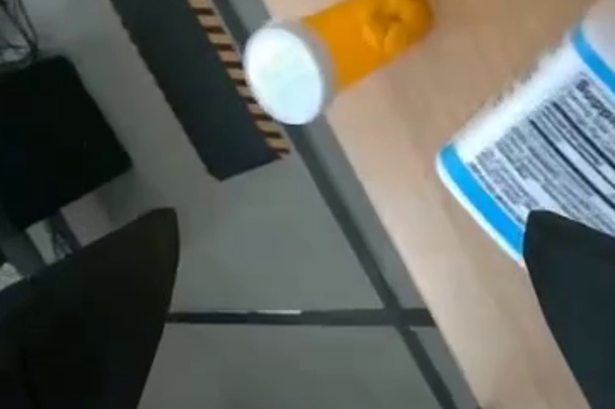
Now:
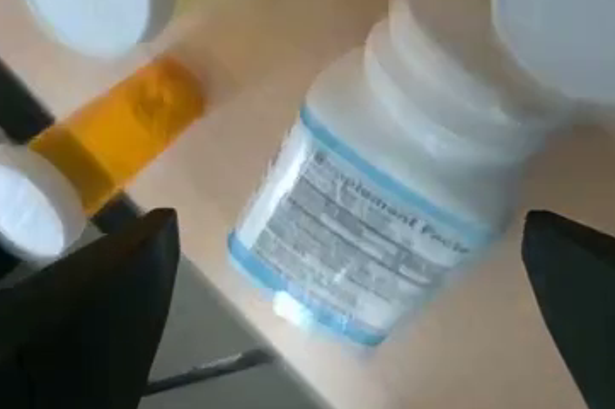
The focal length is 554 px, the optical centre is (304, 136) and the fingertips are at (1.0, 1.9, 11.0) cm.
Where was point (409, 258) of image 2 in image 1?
out of view
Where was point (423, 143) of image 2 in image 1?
out of view
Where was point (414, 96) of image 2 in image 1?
out of view
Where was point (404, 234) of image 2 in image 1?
out of view
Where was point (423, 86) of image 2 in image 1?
out of view
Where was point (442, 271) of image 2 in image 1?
out of view
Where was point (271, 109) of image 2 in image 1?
[500, 45]
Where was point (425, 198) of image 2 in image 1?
out of view
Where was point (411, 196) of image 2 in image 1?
out of view
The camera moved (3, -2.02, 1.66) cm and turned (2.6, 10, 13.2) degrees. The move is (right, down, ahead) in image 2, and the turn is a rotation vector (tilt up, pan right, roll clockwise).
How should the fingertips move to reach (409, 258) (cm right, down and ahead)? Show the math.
Same point in image 1: out of view, so can't triangulate
Depth by eye ≈ 10.2 cm
Right of the camera = (x - centre x) * depth / focal length = (409 - 304) * 10.2 / 554 = 1.9 cm
Down from the camera = (y - centre y) * depth / focal length = (258 - 136) * 10.2 / 554 = 2.2 cm
From the fingertips = (right, down, depth) - fingertips = (1.9, 2.2, 10.2) - (1.0, 1.9, 11.0) = (0.9, 0.3, -0.8) cm
Is that point where the fingertips would close? yes
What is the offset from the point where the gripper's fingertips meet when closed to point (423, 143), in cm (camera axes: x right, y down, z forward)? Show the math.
Same point in image 1: out of view, so can't triangulate
Depth by eye ≈ 9.5 cm
Right of the camera = (x - centre x) * depth / focal length = (423 - 304) * 9.5 / 554 = 2.0 cm
Down from the camera = (y - centre y) * depth / focal length = (143 - 136) * 9.5 / 554 = 0.1 cm
From the fingertips = (right, down, depth) - fingertips = (2.0, 0.1, 9.5) - (1.0, 1.9, 11.0) = (1.0, -1.8, -1.5) cm
Is that point where the fingertips would close? no
